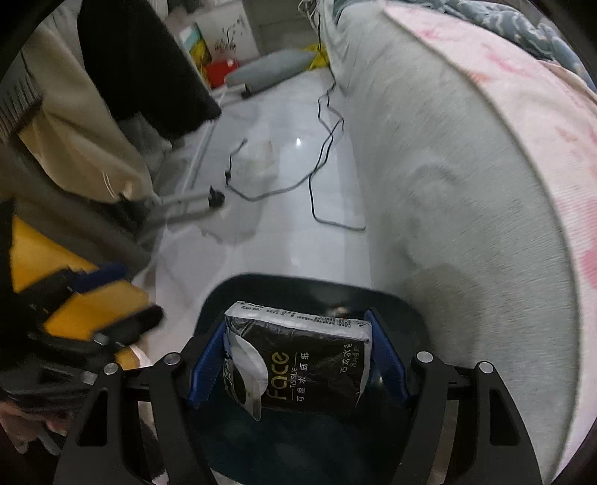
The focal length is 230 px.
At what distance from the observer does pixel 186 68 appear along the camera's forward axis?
0.846 feet

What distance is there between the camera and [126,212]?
57.6cm

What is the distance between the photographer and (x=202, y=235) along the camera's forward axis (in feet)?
1.96

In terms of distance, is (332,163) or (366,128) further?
(332,163)

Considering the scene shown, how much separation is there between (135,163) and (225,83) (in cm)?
89.4

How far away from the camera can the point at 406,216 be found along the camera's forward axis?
0.16 meters

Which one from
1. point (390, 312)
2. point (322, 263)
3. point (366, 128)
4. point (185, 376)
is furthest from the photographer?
point (322, 263)

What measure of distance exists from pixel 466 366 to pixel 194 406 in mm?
126

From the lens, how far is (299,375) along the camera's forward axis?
9.3 cm

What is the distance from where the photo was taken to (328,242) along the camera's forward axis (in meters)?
0.53

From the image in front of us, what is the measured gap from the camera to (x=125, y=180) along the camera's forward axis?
0.30 meters

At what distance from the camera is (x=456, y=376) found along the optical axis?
2.40 inches

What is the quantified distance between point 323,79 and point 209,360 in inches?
47.53

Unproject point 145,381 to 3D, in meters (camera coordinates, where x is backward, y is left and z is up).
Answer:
(-0.060, 0.056, -0.048)

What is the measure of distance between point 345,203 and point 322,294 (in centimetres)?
41.6

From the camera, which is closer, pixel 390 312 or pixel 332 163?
pixel 390 312

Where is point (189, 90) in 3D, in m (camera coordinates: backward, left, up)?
(-0.283, 0.182, 0.269)
